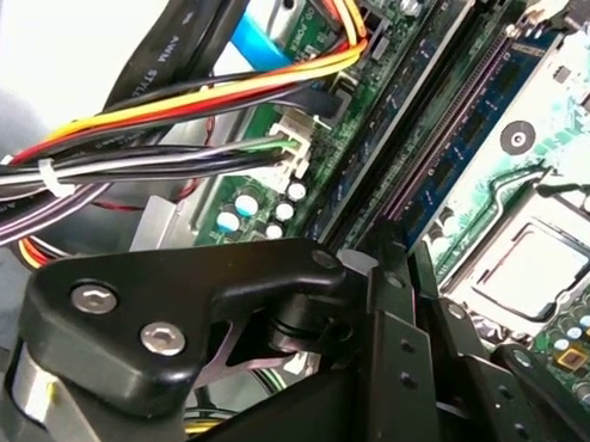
will need to grip the square silver processor, how wide is it
No need to be exact.

5 centimetres

How far does the camera sit from the square silver processor? No need to be exact.

18 centimetres

